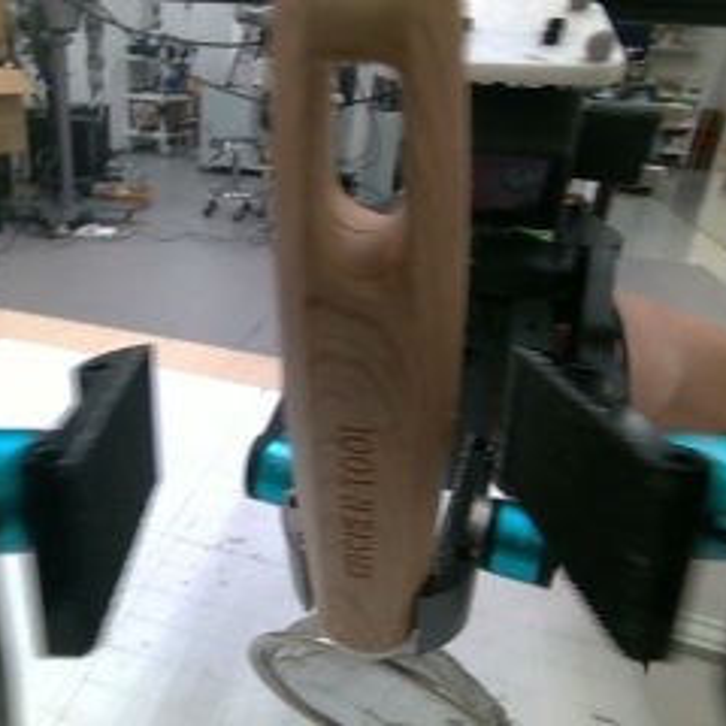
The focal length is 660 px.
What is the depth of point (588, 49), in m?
0.147
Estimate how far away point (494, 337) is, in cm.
18.2
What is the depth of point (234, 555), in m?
0.364
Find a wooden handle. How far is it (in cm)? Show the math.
Pixel: (370, 264)
Edge pixels: (282, 326), (461, 326)
Size in pixels = 461 - 282 = 179 px
True size ≈ 2.1 cm
Distance = focal length × true size / size in pixels = 660 × 2.1 / 179 = 7.7 cm
